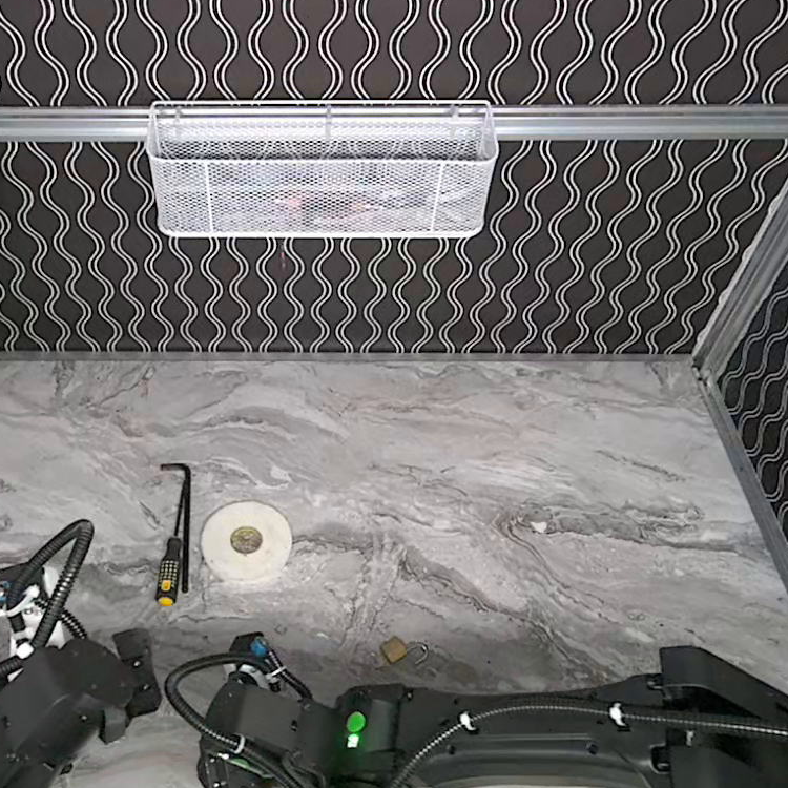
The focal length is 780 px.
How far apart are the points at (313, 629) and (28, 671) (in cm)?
49.5
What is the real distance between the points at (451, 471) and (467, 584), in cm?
17.7
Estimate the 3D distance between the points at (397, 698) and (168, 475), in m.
0.588
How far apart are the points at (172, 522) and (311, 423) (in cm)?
25.2
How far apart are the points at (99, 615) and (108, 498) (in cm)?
17.3
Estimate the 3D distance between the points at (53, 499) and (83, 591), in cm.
15.3
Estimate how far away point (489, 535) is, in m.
1.026
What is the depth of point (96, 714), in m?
0.495
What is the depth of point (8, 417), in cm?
115.1
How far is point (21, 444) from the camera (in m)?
1.122
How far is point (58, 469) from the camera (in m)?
1.099
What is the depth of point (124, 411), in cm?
115.5
